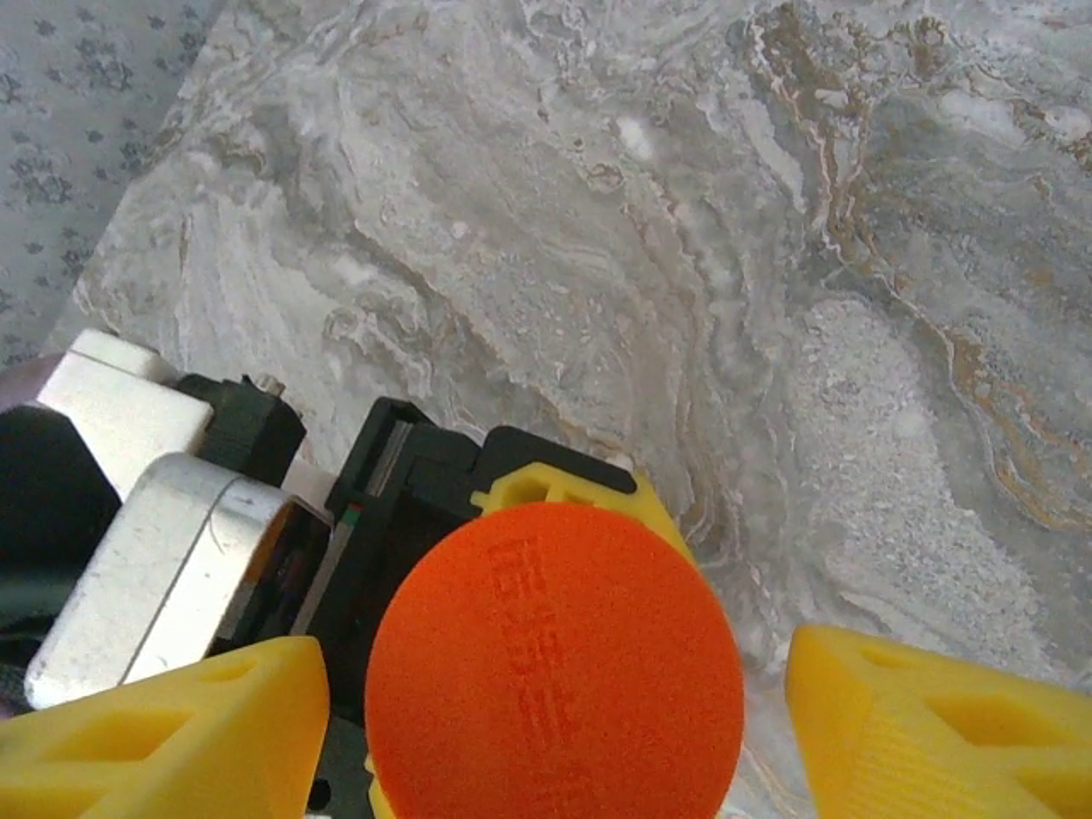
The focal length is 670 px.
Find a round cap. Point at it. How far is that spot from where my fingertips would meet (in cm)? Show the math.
Where the fingertips would meet: at (555, 662), depth ≈ 9.3 cm
Round cap: at (555, 674), depth ≈ 8.5 cm
Forward = object depth - fingertip depth = 8.5 - 9.3 = -0.8 cm
Right of the fingertips ≈ 0.0 cm
Down from the fingertips ≈ -0.1 cm
Straight-line distance = sqrt(forward^2 + right^2 + down^2) = sqrt((-0.8)^2 + 0.0^2 + (-0.1)^2) = 0.8 cm
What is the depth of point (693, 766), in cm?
8.3
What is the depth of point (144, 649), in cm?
11.2
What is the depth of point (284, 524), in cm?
12.2
